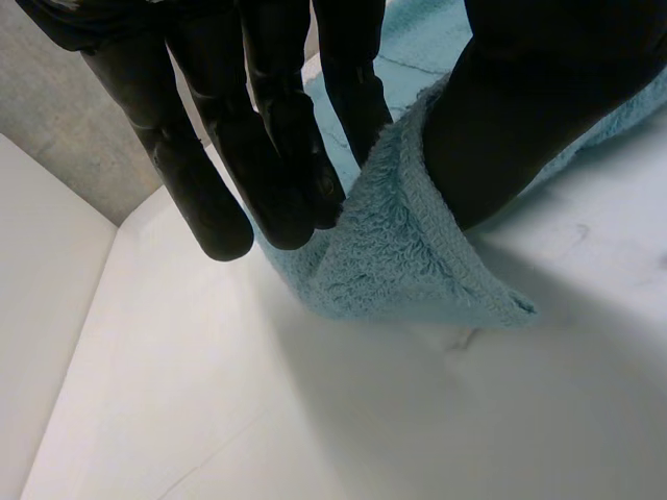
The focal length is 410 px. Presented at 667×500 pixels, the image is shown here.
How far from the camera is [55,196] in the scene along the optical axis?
1.725 feet

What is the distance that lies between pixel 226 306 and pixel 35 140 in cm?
48.6

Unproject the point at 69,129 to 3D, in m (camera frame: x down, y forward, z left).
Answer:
(-0.172, 0.561, 0.367)

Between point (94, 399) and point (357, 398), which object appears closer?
point (357, 398)

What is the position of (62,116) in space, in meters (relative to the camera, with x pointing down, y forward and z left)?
(-0.187, 0.552, 0.371)

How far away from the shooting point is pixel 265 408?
181 mm

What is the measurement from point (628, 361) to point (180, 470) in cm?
18.3

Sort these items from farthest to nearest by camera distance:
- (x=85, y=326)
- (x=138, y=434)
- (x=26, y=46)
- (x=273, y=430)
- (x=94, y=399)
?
(x=26, y=46) → (x=85, y=326) → (x=94, y=399) → (x=138, y=434) → (x=273, y=430)

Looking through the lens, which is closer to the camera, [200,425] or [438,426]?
[438,426]

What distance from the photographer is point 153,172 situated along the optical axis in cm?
61.8

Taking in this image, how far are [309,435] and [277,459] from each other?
16 mm

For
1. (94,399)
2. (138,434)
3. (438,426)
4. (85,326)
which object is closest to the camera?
(438,426)

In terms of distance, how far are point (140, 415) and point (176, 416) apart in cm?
3.7

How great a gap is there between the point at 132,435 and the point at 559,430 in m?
0.21

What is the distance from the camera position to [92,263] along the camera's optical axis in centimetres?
48.9

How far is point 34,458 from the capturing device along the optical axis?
27.2 cm

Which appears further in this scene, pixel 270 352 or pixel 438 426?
pixel 270 352

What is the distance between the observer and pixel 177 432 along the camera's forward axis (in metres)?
0.20

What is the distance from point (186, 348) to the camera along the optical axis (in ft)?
0.84

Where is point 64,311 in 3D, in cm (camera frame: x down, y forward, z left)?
(5.6, 39.0, 26.0)

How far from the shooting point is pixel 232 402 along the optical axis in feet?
0.64

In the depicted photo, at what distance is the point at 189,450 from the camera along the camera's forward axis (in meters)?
0.19

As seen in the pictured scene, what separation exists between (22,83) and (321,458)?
0.62m
